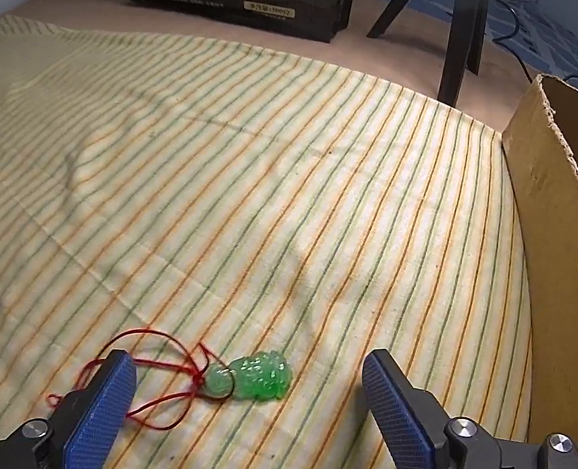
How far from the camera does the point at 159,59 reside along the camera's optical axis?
230mm

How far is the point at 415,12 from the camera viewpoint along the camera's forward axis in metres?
0.39

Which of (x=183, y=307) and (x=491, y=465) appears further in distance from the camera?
(x=183, y=307)

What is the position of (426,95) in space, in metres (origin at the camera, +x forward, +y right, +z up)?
(0.256, 0.108, 0.108)

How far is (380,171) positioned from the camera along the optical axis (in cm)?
18.4

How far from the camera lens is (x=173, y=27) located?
0.27m

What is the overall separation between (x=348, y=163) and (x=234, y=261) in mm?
82

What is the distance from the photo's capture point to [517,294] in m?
0.15

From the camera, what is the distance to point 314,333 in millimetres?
128

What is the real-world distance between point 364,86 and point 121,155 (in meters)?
0.16

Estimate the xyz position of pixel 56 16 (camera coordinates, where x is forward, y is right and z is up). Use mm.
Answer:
(293, -248, 251)

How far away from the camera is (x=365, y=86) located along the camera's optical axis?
234 mm

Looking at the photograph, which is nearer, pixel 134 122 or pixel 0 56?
pixel 134 122

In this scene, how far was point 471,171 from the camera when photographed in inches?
7.77

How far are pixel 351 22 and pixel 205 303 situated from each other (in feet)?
1.09

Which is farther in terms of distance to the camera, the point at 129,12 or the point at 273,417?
the point at 129,12

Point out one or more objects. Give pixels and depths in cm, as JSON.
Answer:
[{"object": "box", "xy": [555, 278], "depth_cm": 12.6}, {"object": "jade pendant", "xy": [263, 377], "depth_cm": 11.6}]

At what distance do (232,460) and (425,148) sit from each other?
18.8 centimetres
